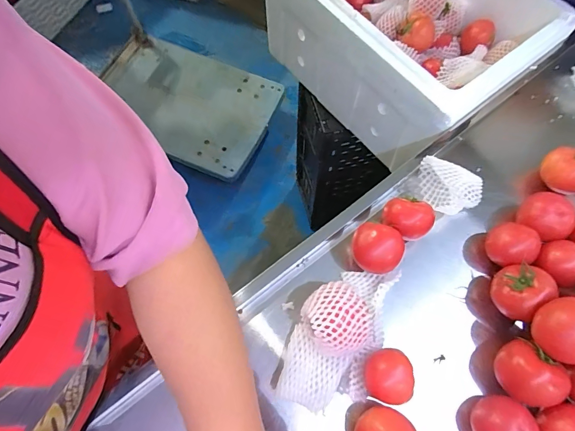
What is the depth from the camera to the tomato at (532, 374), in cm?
43.7
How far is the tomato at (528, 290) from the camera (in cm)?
47.6
